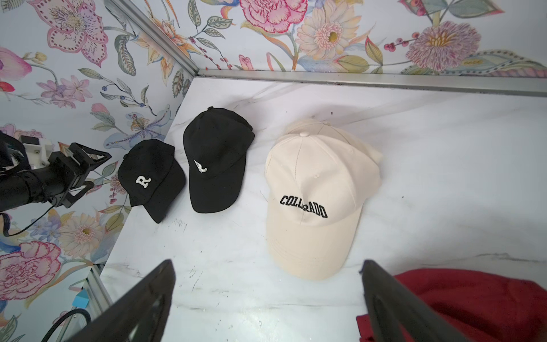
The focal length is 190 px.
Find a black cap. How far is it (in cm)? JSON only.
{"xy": [219, 136], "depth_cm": 41.5}
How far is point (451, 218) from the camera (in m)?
0.273
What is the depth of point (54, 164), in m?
0.394
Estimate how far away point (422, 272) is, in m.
0.229
